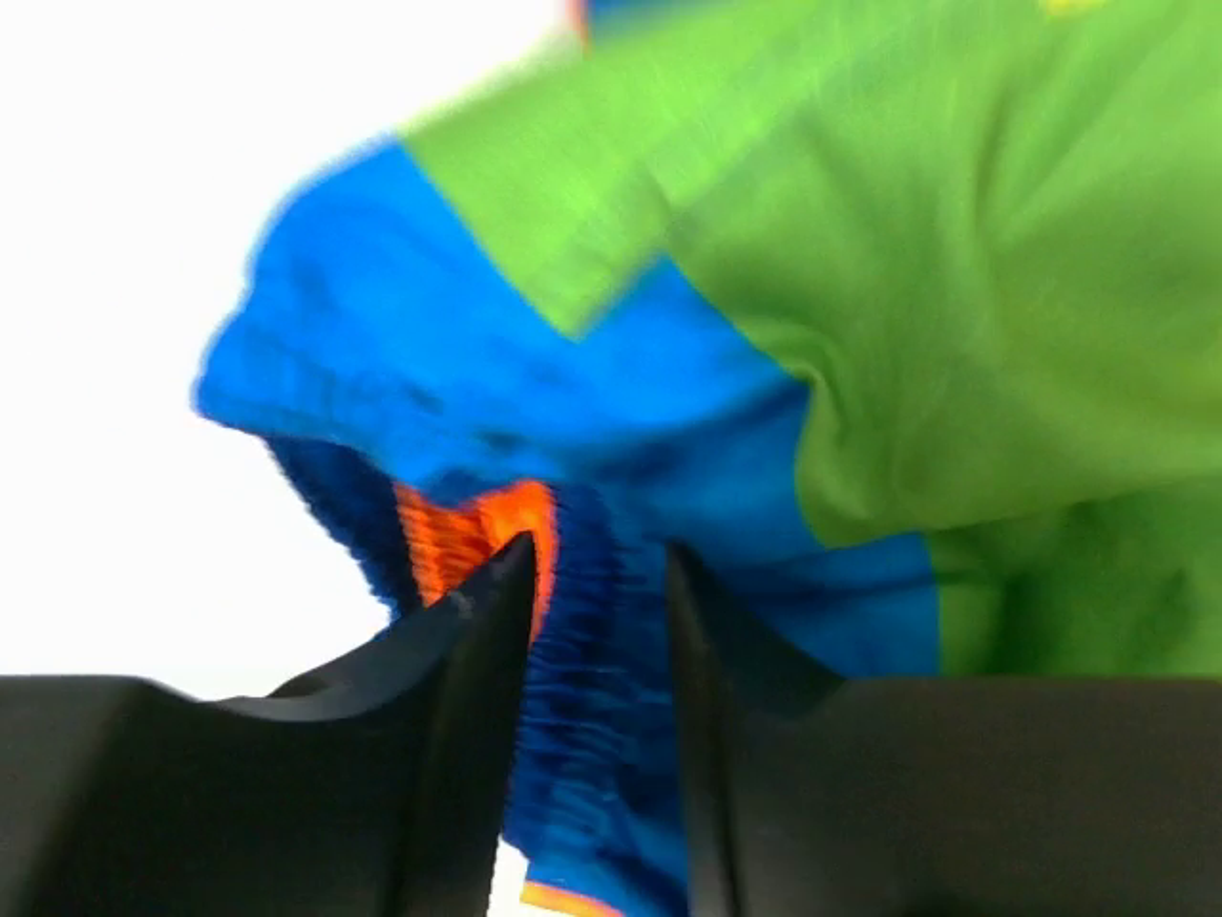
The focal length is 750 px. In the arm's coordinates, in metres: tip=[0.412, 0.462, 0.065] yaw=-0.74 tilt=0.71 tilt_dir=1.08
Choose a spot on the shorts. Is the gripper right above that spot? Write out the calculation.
Shorts: pixel (860, 287)
Going straight down, the gripper lands at: (598, 549)
Offset right in the picture ≈ 0.043 m
Offset up in the picture ≈ 0.049 m
Picture right, in the arm's axes = (cos(yaw), sin(yaw)) = (cos(-0.74), sin(-0.74)) = (0.738, -0.674)
Picture up, in the arm's axes = (-sin(yaw), cos(yaw)) = (0.674, 0.738)
Move = offset right · picture right + offset up · picture up = 0.043 · (0.738, -0.674) + 0.049 · (0.674, 0.738) = (0.065, 0.007) m
New position = tip + move = (0.412, 0.462) + (0.065, 0.007) = (0.477, 0.469) m
Length of the move = √(0.065² + 0.007²) = 0.065 m
Lined up (within 0.02 m)? 0.065 ≥ 0.02, so no
